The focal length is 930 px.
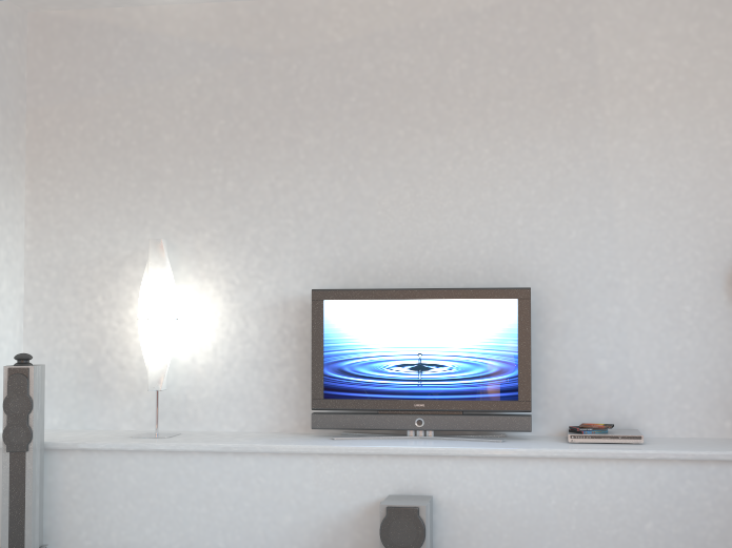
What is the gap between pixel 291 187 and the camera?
6.17 meters

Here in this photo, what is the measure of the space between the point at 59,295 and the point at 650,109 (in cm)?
407

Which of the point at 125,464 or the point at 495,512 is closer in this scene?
the point at 495,512

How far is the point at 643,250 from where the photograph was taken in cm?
571

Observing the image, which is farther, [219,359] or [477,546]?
[219,359]

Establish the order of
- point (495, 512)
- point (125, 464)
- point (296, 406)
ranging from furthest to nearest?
point (296, 406) → point (125, 464) → point (495, 512)

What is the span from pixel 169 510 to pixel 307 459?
90cm

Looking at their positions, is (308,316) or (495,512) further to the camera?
(308,316)

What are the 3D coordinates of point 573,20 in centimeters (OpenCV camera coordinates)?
(131, -160, 587)

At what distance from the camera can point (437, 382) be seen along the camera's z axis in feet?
18.6

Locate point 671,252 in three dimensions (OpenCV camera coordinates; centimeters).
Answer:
(188, -13, 567)

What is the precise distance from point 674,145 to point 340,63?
86.5 inches

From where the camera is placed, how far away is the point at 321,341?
5815 millimetres

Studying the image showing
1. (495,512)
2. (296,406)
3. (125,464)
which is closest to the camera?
(495,512)

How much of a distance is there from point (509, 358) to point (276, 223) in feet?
5.81

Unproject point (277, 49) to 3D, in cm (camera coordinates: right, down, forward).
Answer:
(-58, -148, 624)

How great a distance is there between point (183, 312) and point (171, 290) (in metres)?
0.35

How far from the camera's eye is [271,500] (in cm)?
546

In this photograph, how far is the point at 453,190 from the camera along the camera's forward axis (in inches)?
235

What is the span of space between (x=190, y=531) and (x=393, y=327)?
1.70 meters

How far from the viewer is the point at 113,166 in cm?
641

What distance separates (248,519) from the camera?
5.48 meters

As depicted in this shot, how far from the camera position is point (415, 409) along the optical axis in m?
5.68
